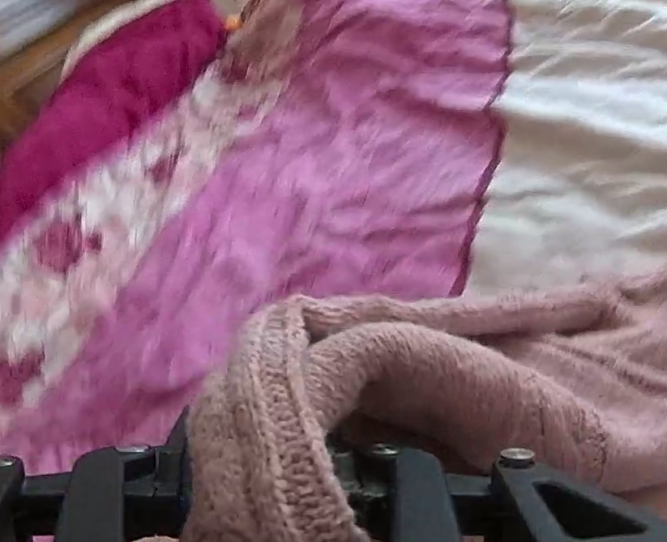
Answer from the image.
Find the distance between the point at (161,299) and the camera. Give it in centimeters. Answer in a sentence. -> In this image, the depth of the point at (161,299) is roughly 56.3 centimeters.
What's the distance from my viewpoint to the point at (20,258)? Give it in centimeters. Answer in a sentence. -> The point at (20,258) is at a depth of 74.4 centimeters.
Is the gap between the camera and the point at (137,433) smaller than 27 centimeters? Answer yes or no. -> no
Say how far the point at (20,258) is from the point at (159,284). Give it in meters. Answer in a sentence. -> The distance separating the point at (20,258) and the point at (159,284) is roughly 0.291 meters.
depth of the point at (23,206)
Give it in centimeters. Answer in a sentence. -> From where the picture was taken, the point at (23,206) is about 78.9 centimeters away.
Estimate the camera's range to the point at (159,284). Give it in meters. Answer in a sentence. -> The distance between the lens and the point at (159,284) is 0.592 meters.
